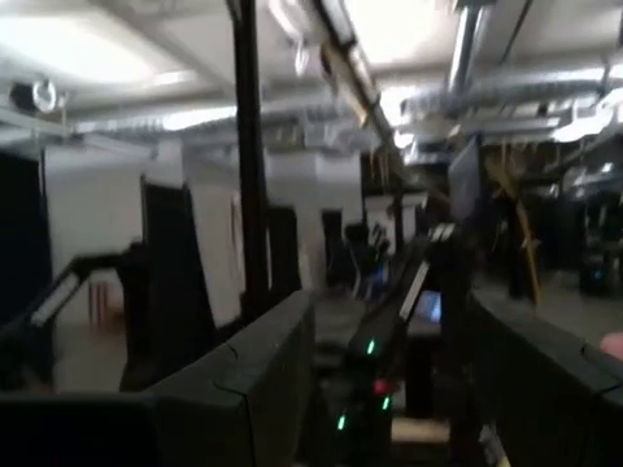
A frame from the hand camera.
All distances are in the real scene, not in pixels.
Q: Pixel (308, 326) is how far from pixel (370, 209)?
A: 503.9 cm
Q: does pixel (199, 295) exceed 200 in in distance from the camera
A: No
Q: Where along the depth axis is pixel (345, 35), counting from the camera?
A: 219.9 cm
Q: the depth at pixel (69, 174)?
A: 461.4 cm
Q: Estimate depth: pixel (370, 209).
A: 507.1 cm
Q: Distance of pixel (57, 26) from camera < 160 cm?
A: No
